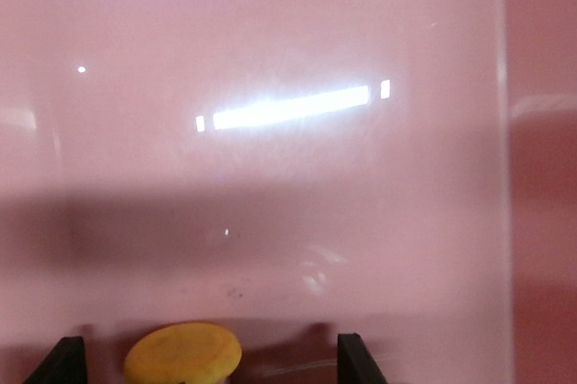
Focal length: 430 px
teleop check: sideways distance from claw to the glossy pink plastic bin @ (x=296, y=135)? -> right 3.1 cm
